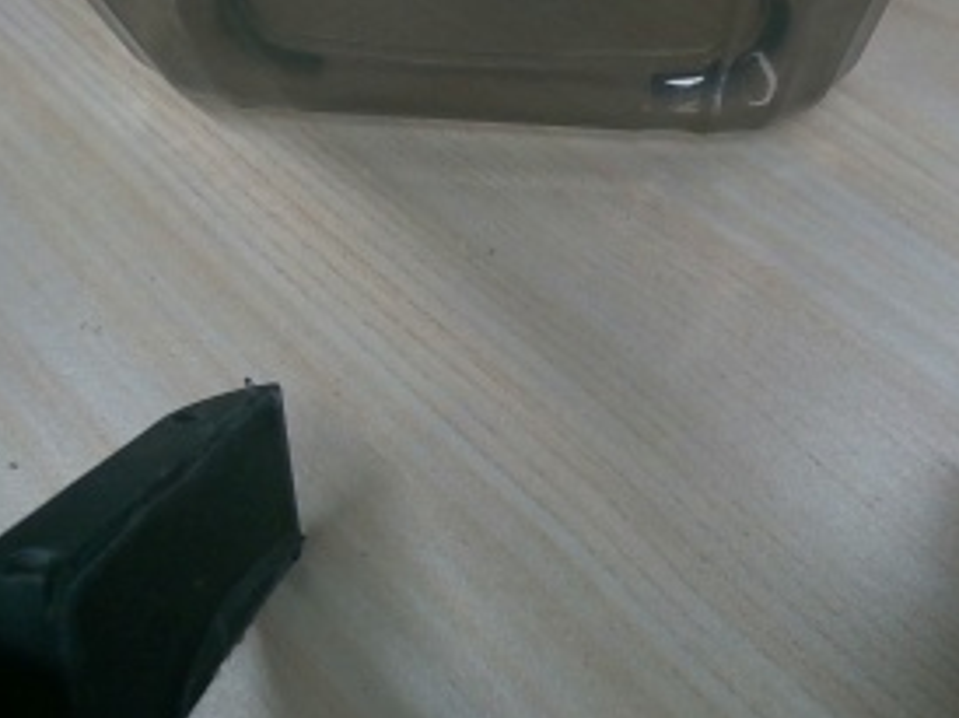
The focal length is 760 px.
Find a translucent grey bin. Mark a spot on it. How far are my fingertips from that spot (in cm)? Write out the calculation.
Where the fingertips would meet: pixel (654, 404), depth ≈ 11.2 cm
Translucent grey bin: pixel (691, 36), depth ≈ 13.7 cm
Ahead = object depth - fingertip depth = 13.7 - 11.2 = 2.5 cm
Right of the fingertips ≈ 0.9 cm
Down from the fingertips ≈ -6.5 cm
Distance = √(ahead² + right² + down²) = √(2.5² + 0.9² + (-6.5)²) = 7.0 cm
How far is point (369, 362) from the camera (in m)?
0.11
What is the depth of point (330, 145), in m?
0.13
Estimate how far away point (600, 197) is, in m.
0.12
